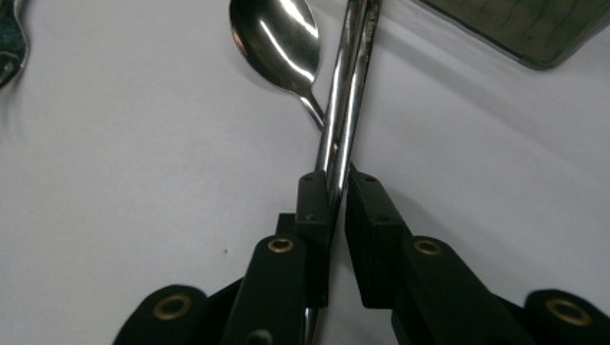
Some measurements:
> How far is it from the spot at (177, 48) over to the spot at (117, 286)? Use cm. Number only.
10.5
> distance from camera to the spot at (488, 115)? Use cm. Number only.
12.5
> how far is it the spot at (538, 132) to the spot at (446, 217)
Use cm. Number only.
5.2
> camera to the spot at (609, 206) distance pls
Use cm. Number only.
11.1
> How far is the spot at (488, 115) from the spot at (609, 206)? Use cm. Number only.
5.1
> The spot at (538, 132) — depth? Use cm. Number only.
12.2
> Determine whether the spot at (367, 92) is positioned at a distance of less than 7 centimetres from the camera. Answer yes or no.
No
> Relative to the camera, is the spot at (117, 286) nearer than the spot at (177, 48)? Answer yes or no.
Yes
